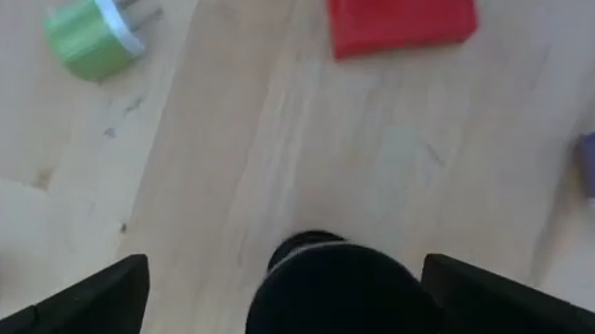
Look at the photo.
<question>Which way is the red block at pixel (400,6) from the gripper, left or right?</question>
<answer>Right.</answer>
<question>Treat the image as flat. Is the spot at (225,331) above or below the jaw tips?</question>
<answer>Below.</answer>
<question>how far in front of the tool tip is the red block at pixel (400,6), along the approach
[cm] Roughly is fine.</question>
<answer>9 cm.</answer>
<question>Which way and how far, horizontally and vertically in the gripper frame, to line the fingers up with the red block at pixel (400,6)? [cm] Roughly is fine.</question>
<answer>Right by 5 cm, up by 7 cm.</answer>
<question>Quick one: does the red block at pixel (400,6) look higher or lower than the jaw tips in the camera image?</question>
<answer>Higher.</answer>
